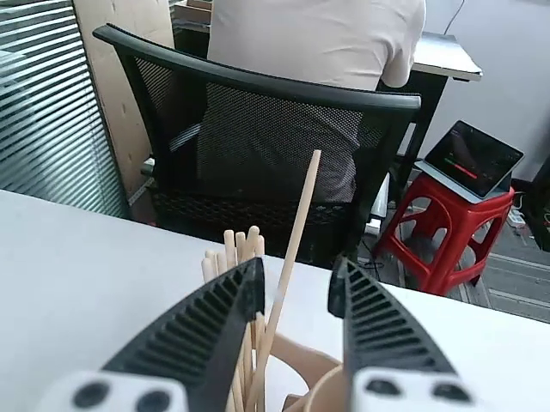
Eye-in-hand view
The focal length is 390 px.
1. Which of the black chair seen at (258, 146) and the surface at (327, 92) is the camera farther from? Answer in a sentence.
Seen from the camera, of the black chair seen at (258, 146) and the surface at (327, 92) the further one is the black chair seen at (258, 146).
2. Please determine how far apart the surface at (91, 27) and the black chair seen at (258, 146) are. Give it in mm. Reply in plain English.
Straight-line distance, the surface at (91, 27) to the black chair seen at (258, 146): 652 mm.
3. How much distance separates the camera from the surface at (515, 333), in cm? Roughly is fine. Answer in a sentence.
From the viewpoint of this photo, the surface at (515, 333) is 46 cm away.
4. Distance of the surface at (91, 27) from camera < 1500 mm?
Yes.
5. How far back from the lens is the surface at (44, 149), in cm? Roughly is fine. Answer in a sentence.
Seen from the camera, the surface at (44, 149) lies at a depth of 98 cm.
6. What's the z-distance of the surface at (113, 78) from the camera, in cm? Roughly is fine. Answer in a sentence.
The distance from the camera to the surface at (113, 78) is 111 cm.
